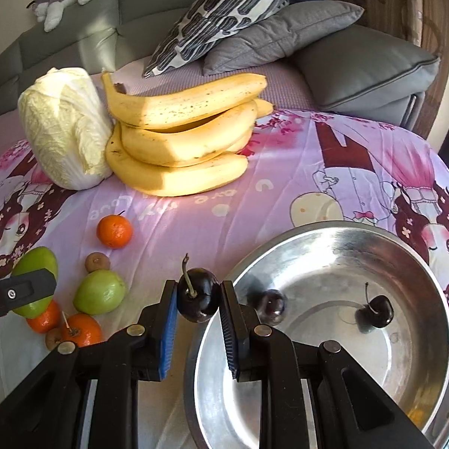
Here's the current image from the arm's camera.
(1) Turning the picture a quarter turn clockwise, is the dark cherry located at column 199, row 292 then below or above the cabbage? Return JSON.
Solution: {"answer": "below"}
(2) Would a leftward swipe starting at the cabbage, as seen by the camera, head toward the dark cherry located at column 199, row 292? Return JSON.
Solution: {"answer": "no"}
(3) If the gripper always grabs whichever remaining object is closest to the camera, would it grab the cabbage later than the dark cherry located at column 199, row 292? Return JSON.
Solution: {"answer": "yes"}
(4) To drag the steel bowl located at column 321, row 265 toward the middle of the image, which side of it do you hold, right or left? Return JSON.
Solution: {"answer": "left"}
